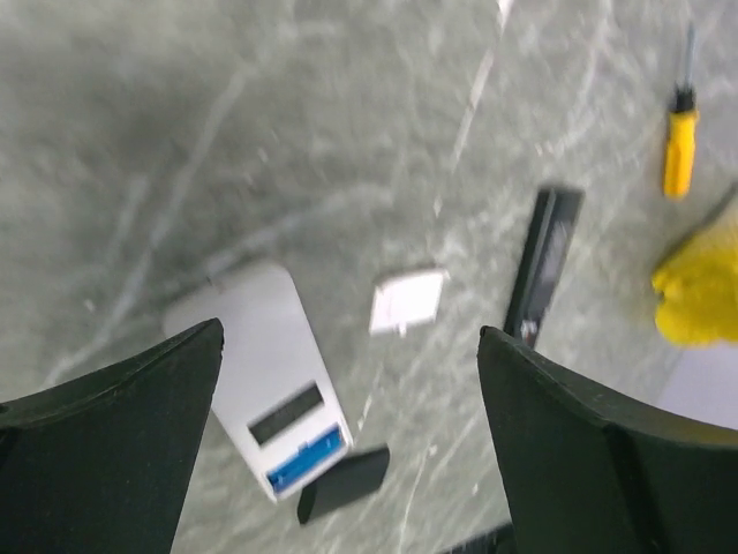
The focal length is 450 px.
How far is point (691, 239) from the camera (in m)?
0.478
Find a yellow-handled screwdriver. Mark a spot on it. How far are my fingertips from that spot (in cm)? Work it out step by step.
Where the fingertips would meet: pixel (349, 333), depth ≈ 14.9 cm
Yellow-handled screwdriver: pixel (683, 118), depth ≈ 34.6 cm
Forward = object depth − fingertip depth = 34.6 − 14.9 = 19.7 cm
Right of the fingertips ≈ 25.1 cm
Down from the fingertips ≈ -14.3 cm
Total distance = √(forward² + right² + down²) = √(19.7² + 25.1² + (-14.3)²) = 35.0 cm
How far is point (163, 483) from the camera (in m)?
0.106
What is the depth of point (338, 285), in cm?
22.7
